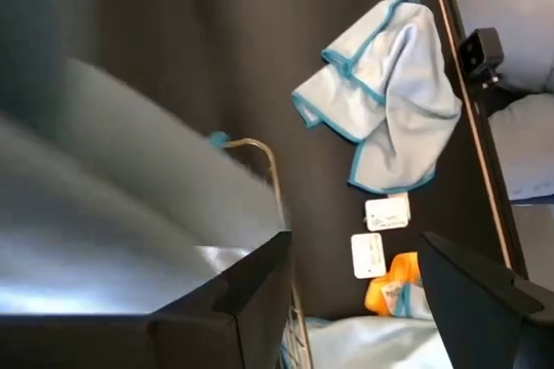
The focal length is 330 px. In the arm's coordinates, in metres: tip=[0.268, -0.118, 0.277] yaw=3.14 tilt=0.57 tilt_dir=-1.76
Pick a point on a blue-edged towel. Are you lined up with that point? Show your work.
Blue-edged towel: pixel (380, 95)
Going straight down, the gripper lands at: (308, 254)
Offset right in the picture ≈ 0.084 m
Offset up in the picture ≈ 0.188 m
Picture right, in the arm's axes = (cos(yaw), sin(yaw)) = (cos(3.14), sin(3.14)) = (-1.000, 0.002)
Picture up, in the arm's axes = (-sin(yaw), cos(yaw)) = (-0.002, -1.000)
Move = offset right * picture right + offset up * picture up = 0.084 * (-1.000, 0.002) + 0.188 * (-0.002, -1.000) = (-0.084, -0.188) m
New position = tip + move = (0.268, -0.118) + (-0.084, -0.188) = (0.184, -0.306) m
Length of the move = sqrt((-0.084)^2 + (-0.188)^2) = 0.206 m
Lined up (within 0.02 m)? 0.206 >= 0.02, so no
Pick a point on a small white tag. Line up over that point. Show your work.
Small white tag: pixel (368, 257)
Going straight down, the gripper lands at: (308, 254)
Offset right in the picture ≈ 0.070 m
Offset up in the picture ≈ -0.004 m
Picture right, in the arm's axes = (cos(yaw), sin(yaw)) = (cos(3.14), sin(3.14)) = (-1.000, 0.002)
Picture up, in the arm's axes = (-sin(yaw), cos(yaw)) = (-0.002, -1.000)
Move = offset right * picture right + offset up * picture up = 0.070 * (-1.000, 0.002) + (-0.004) * (-0.002, -1.000) = (-0.070, 0.004) m
New position = tip + move = (0.268, -0.118) + (-0.070, 0.004) = (0.198, -0.114) m
Length of the move = sqrt((-0.070)^2 + 0.004^2) = 0.070 m
Already lined up (within 0.02 m)? 0.070 >= 0.02, so no
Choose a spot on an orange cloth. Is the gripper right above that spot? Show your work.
Orange cloth: pixel (402, 275)
Going straight down, the gripper lands at: (308, 254)
Offset right in the picture ≈ 0.104 m
Offset up in the picture ≈ -0.023 m
Picture right, in the arm's axes = (cos(yaw), sin(yaw)) = (cos(3.14), sin(3.14)) = (-1.000, 0.002)
Picture up, in the arm's axes = (-sin(yaw), cos(yaw)) = (-0.002, -1.000)
Move = offset right * picture right + offset up * picture up = 0.104 * (-1.000, 0.002) + (-0.023) * (-0.002, -1.000) = (-0.104, 0.023) m
New position = tip + move = (0.268, -0.118) + (-0.104, 0.023) = (0.164, -0.095) m
Length of the move = sqrt((-0.104)^2 + 0.023^2) = 0.107 m
Lined up (within 0.02 m)? 0.107 >= 0.02, so no
